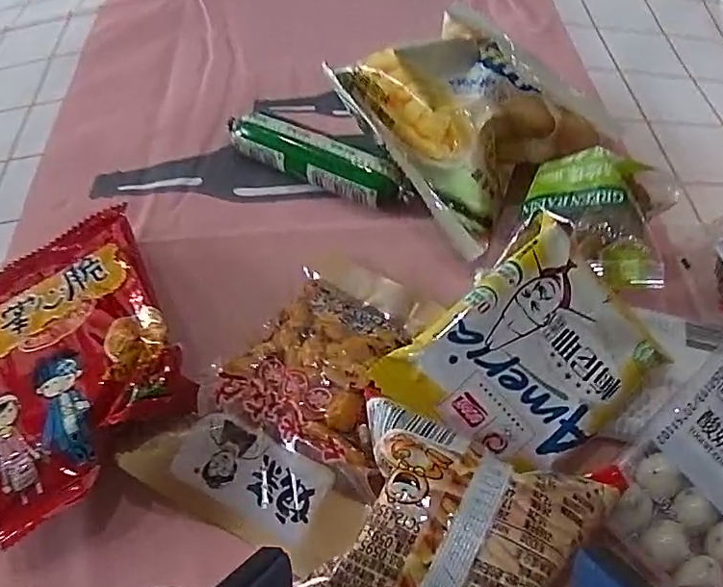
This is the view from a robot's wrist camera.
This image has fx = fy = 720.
Measured from the camera, the green tube at [316, 157] is 306 mm away.
Of pixel [359, 240] and the red packet at [64, 370], the one farther from the camera is pixel [359, 240].
The camera depth at the striped peanut packet at [470, 563] is 161 mm.
When the pink runner at [162, 63] and pixel [138, 200] are compared by distance to the camera, the closer is pixel [138, 200].
